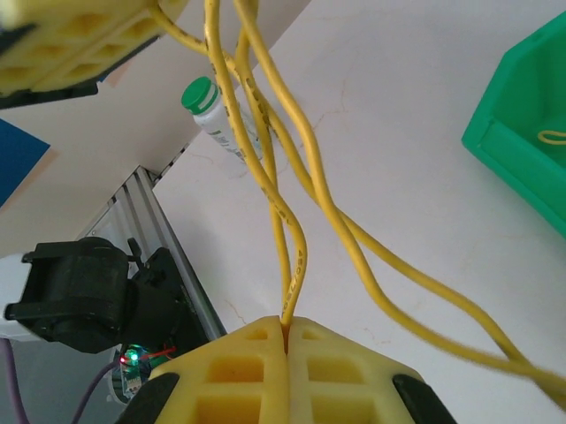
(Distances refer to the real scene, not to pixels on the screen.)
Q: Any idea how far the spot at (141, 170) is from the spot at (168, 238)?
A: Around 18.8 centimeters.
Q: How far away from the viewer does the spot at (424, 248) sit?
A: Around 26.5 centimeters.
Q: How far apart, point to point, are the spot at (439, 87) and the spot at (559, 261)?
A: Around 18.2 centimeters.
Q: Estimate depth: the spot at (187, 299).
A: Around 38.4 centimeters.
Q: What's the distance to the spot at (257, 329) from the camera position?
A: Around 8.3 centimeters.
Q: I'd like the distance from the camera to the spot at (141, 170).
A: Around 59.4 centimeters.
